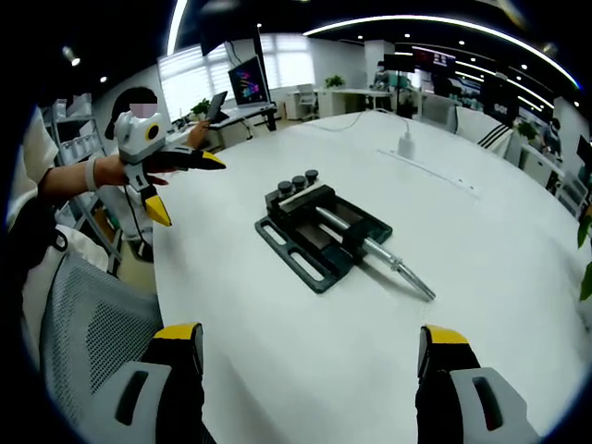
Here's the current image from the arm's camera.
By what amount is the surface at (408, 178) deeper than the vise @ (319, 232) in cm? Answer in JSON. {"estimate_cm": 13}
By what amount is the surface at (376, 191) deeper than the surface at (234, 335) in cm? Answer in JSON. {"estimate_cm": 15}
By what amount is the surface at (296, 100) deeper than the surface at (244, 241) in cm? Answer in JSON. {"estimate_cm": 340}
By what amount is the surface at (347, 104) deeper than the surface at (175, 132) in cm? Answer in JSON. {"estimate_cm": 136}
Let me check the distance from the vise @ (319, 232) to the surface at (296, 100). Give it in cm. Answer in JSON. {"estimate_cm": 460}
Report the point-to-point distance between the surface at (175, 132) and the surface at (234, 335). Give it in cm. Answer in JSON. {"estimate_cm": 304}
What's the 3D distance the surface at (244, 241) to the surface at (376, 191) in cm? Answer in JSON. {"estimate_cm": 24}
